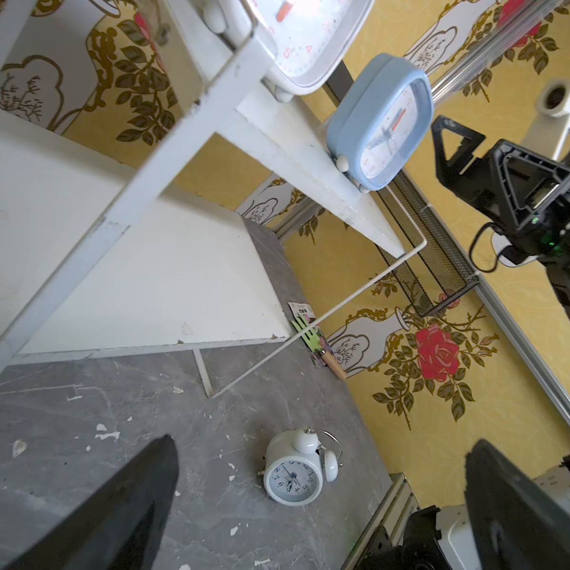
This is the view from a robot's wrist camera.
Input: When listing objects in order starting from the image's left edge, does the light blue clock seen at x=383, y=115 come before or after the gripper?
Output: after
Input: With y measured upward from the image's bottom edge, which of the round white-faced clock seen at x=300, y=464 or the light blue clock seen at x=383, y=115 comes first when sorting by y descending?
Output: the light blue clock
